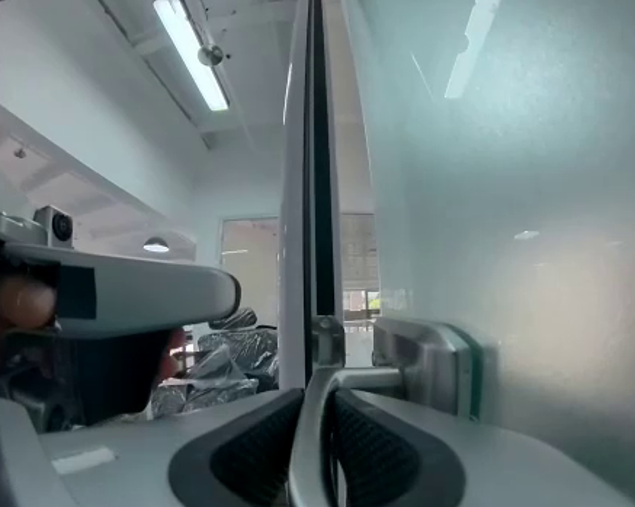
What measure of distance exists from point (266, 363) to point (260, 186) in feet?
8.608

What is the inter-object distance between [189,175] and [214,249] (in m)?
1.202

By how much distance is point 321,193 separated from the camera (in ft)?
0.966

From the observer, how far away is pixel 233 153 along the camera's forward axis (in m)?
3.361

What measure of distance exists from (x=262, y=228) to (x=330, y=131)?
10.155 ft

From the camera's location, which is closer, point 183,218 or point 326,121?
point 326,121

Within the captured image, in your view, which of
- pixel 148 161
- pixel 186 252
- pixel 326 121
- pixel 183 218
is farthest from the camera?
pixel 186 252

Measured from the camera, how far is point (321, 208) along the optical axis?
290 millimetres

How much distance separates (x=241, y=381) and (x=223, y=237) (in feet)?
8.787

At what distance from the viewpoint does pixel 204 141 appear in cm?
329.2

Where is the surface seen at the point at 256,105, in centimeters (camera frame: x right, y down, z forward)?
(-84.5, -206.6, 276.1)

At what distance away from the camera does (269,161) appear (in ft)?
10.964

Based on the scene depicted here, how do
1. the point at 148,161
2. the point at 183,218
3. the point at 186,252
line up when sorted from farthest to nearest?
the point at 186,252 → the point at 183,218 → the point at 148,161

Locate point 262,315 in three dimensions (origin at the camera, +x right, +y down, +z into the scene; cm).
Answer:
(-83.0, 91.9, 313.0)

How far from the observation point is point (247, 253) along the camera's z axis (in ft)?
10.683

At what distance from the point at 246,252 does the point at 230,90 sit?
223.3 centimetres

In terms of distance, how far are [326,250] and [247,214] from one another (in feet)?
10.495

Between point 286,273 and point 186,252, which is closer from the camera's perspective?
point 286,273

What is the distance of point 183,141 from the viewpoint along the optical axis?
276.0 centimetres

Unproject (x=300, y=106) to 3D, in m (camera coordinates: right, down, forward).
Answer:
(-0.027, -0.219, 0.302)

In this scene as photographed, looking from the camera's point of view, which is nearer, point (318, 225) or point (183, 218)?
point (318, 225)

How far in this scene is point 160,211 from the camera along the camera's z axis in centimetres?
250.1

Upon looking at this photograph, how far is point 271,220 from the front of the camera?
10.853 ft
